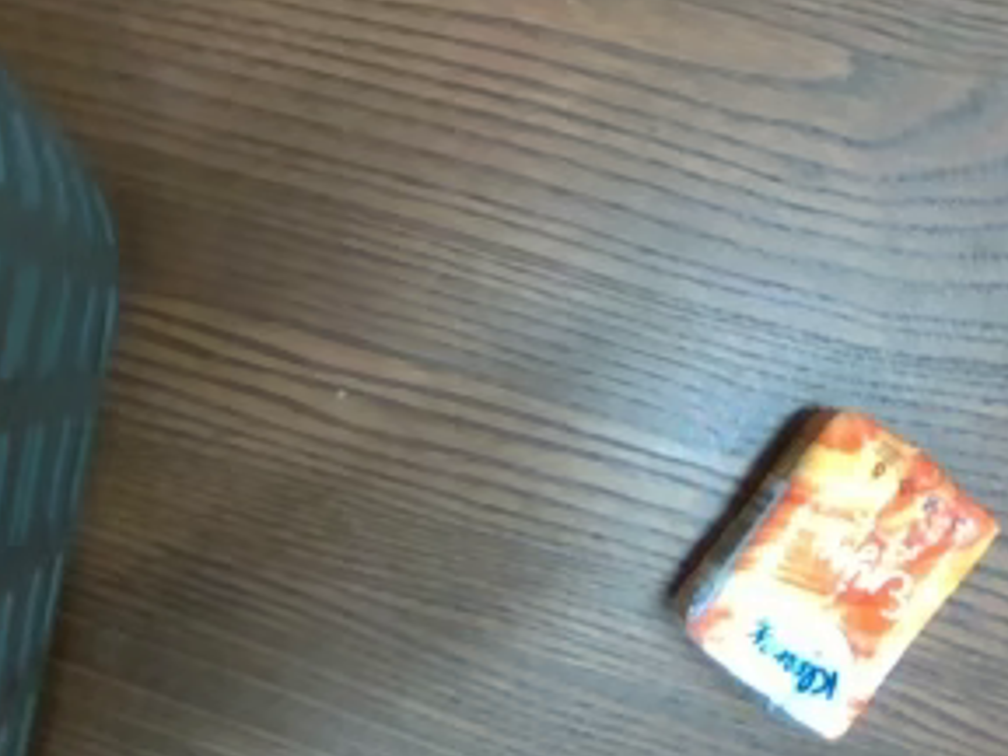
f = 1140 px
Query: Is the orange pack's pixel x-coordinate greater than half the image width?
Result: yes
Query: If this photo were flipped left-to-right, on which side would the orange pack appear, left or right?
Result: left
